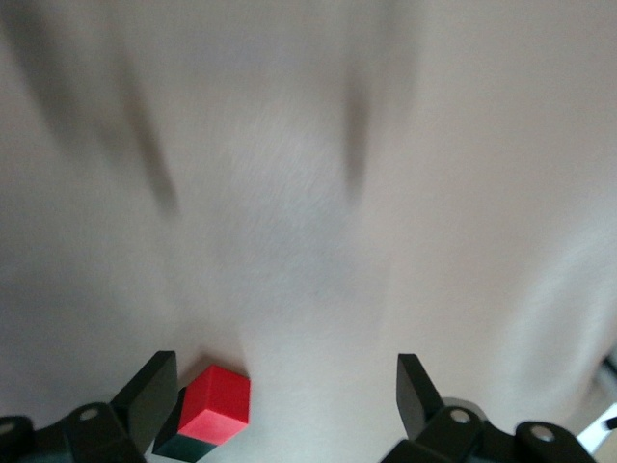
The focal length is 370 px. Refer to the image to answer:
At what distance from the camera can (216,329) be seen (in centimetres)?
24.1

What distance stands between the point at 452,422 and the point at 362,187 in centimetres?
11.9

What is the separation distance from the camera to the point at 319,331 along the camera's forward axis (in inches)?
9.91

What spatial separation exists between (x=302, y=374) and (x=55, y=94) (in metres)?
0.228

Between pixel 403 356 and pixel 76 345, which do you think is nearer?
pixel 403 356

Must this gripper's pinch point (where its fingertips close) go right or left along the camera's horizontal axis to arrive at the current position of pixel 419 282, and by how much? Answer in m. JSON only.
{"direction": "right", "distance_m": 0.078}

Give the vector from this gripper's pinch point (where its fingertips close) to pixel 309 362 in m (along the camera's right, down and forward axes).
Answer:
(0.009, 0.029, 0.106)

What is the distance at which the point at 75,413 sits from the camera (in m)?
0.104

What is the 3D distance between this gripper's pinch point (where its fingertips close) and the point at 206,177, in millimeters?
100

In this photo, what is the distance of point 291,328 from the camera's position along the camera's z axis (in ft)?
0.811

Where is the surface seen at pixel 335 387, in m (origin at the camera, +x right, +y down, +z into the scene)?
(0.018, 0.119, 0.292)

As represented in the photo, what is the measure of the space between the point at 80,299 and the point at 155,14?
0.161 meters

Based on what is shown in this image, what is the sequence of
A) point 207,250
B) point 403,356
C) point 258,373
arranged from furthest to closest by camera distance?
1. point 258,373
2. point 207,250
3. point 403,356

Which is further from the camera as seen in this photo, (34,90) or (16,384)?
(16,384)

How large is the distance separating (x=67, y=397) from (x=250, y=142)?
23.6 centimetres

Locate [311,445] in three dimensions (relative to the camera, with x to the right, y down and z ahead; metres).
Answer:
(0.000, 0.194, 0.343)

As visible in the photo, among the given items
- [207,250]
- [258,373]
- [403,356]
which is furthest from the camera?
[258,373]

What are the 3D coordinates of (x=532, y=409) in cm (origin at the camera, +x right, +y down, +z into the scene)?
(20.7, 16.3, 34.6)

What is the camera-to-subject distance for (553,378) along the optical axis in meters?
0.318

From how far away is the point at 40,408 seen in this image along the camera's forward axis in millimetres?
268

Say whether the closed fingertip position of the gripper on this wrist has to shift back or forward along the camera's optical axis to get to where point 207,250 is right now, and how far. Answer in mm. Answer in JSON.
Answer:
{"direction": "forward", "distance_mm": 41}

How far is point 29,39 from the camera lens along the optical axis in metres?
0.141

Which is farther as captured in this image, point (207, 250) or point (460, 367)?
point (460, 367)

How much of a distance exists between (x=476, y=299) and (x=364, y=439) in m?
0.186

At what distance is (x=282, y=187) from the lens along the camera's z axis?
0.617 ft

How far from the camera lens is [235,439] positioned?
323mm

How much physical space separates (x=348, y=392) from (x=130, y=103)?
25.3 cm
